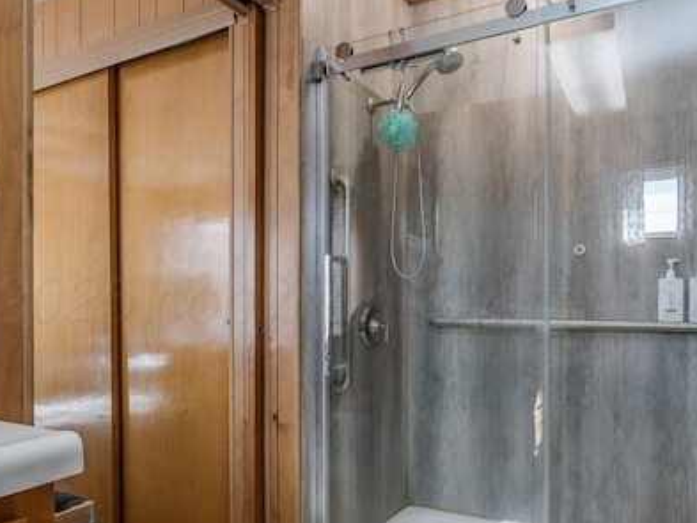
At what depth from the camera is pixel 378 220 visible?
83.2 inches

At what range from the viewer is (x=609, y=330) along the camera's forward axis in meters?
1.90

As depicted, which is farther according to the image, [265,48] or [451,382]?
[451,382]

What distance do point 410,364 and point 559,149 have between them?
3.67 feet

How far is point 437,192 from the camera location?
224 cm

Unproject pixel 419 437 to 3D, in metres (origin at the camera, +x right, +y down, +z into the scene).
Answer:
(0.33, 0.81, 2.23)

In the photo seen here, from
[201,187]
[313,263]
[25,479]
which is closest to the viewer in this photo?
[25,479]

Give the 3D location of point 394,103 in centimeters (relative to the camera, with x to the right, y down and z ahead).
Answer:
(20, -64, 210)

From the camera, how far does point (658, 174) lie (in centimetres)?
183

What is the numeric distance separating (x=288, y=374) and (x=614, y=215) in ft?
4.57

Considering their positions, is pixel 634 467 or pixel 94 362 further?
pixel 94 362

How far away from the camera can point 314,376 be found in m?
1.78

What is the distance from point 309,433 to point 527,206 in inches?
49.3

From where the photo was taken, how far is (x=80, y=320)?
7.80 feet

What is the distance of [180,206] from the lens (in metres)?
2.20

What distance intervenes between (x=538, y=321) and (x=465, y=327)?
351 millimetres

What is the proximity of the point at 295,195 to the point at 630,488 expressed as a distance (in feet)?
5.60

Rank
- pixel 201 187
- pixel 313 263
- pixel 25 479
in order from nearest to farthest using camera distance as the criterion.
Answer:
pixel 25 479 → pixel 313 263 → pixel 201 187

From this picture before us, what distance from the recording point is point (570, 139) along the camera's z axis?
199 centimetres

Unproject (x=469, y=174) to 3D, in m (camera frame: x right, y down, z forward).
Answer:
(0.54, -0.38, 2.21)

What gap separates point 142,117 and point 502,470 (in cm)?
216

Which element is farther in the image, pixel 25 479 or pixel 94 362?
pixel 94 362

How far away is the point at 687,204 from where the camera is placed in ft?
5.83
